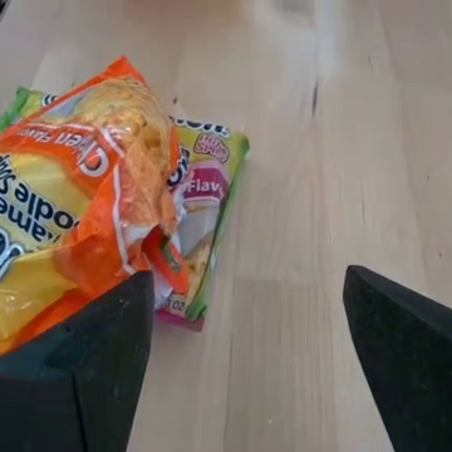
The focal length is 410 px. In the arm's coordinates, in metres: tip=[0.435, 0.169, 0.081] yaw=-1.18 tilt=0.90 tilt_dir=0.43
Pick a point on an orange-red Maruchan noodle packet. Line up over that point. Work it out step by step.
Orange-red Maruchan noodle packet: pixel (47, 202)
Going straight down, the gripper lands at: (238, 363)
Gap right in the picture ≈ -0.061 m
Gap up in the picture ≈ 0.031 m
Picture right, in the arm's axes = (cos(yaw), sin(yaw)) = (cos(-1.18), sin(-1.18)) = (0.381, -0.925)
Picture up, in the arm's axes = (-sin(yaw), cos(yaw)) = (0.925, 0.381)
Move = gap right · picture right + gap up · picture up = -0.061 · (0.381, -0.925) + 0.031 · (0.925, 0.381) = (0.005, 0.068) m
Goal = tip + move = (0.435, 0.169) + (0.005, 0.068) = (0.440, 0.237) m
Length of the move = √(0.005² + 0.068²) = 0.068 m
Lined up to begin with (within 0.02 m)? 0.068 ≥ 0.02, so no
